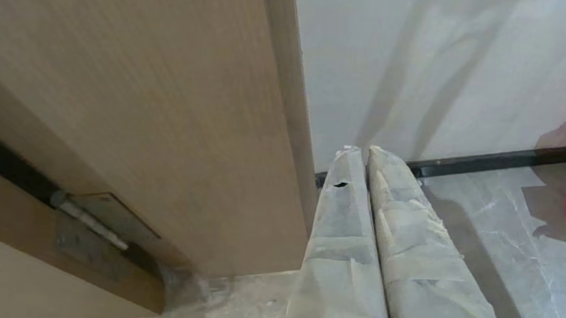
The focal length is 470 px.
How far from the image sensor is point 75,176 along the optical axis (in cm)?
46.4

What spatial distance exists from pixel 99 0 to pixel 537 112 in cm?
64.8

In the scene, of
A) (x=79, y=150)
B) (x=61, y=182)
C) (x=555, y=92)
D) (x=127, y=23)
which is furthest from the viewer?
(x=555, y=92)

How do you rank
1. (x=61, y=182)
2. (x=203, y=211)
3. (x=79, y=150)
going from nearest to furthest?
(x=79, y=150) → (x=61, y=182) → (x=203, y=211)

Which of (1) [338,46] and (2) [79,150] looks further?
(1) [338,46]

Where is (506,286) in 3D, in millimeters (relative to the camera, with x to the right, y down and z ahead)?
(370, 212, 736)

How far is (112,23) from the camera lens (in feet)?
0.926

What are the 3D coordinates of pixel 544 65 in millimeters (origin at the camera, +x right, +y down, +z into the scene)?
(342, -122, 592)

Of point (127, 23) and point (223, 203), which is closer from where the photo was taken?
point (127, 23)

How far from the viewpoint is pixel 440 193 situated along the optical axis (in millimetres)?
825

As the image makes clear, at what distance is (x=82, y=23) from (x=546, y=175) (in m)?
0.816

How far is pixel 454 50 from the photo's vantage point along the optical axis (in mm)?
558

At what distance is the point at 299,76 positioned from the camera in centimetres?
34.3

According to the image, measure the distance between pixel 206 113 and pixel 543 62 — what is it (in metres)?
0.461

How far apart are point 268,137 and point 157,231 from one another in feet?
0.878

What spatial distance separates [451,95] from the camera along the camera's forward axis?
2.101ft

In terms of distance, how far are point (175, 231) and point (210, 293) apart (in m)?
0.234

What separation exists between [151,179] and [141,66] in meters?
0.166

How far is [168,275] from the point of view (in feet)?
2.615

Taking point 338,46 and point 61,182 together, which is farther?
point 338,46

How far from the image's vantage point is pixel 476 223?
79.2 centimetres

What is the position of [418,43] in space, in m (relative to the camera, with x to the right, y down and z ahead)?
(0.158, -0.134, 0.542)

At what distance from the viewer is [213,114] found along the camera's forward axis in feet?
1.191
